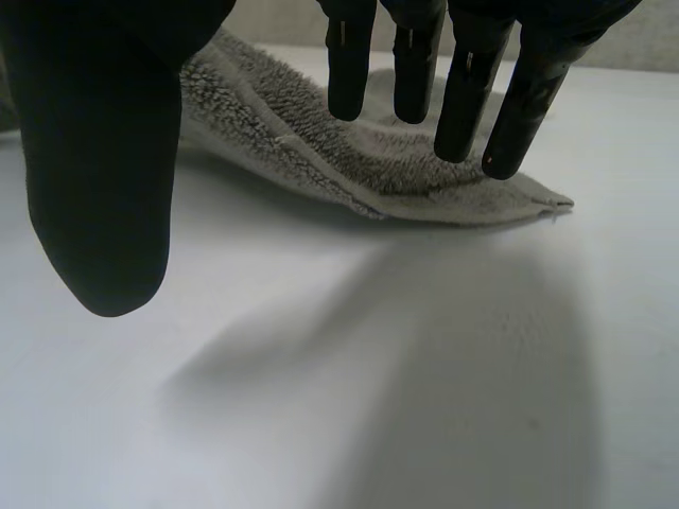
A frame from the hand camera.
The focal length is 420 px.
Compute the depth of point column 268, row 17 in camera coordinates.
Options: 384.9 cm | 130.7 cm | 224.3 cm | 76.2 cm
76.2 cm
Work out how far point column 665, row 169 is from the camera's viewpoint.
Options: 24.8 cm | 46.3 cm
24.8 cm
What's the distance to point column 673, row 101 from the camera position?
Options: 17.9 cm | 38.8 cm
38.8 cm
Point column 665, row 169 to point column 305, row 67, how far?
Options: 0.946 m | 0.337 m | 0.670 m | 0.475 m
0.475 m
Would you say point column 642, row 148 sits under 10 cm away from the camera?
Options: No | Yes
No
